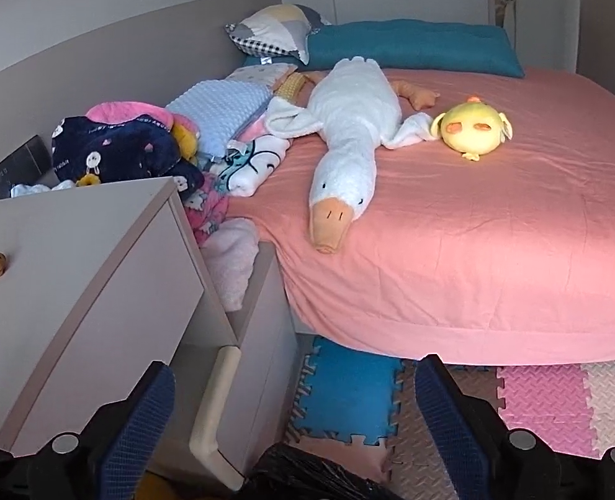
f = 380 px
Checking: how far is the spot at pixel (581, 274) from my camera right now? Approx. 68.8 cm.
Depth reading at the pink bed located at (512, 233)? Approx. 71.9 cm.
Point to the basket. This photo doesn't show any basket.
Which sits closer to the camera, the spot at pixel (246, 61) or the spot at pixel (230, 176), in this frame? The spot at pixel (230, 176).
